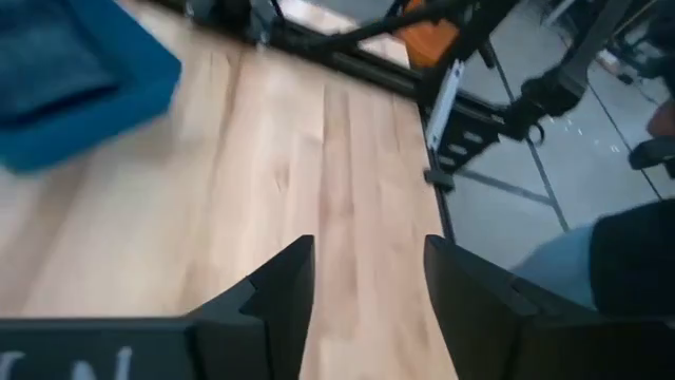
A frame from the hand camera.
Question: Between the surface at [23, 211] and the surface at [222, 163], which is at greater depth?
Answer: The surface at [222, 163]

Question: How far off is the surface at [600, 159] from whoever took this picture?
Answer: Approx. 3.137 m

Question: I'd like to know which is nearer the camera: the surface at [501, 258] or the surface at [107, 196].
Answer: The surface at [107, 196]

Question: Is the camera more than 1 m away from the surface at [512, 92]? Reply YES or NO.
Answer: YES

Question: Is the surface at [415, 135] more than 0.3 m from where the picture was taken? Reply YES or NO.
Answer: YES

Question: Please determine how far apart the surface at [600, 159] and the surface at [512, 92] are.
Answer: Approx. 1.081 m

